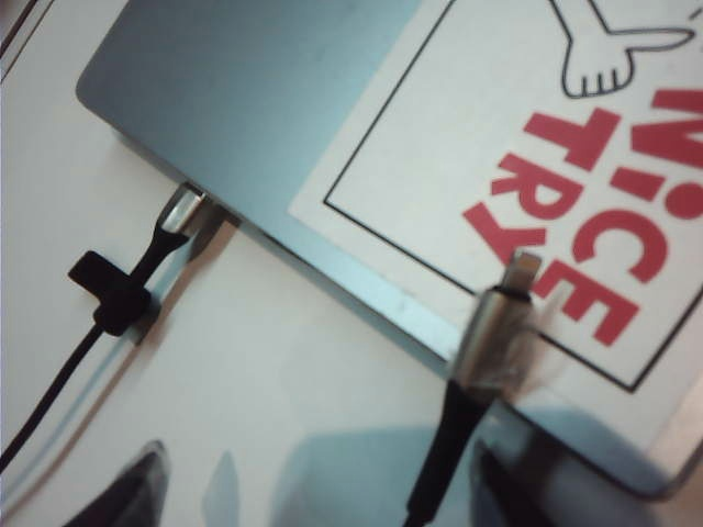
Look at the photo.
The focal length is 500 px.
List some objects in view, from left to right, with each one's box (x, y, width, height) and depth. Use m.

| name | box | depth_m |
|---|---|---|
| black velcro cable tie | [68, 251, 82, 85] | 0.159 |
| silver laptop | [77, 0, 624, 495] | 0.148 |

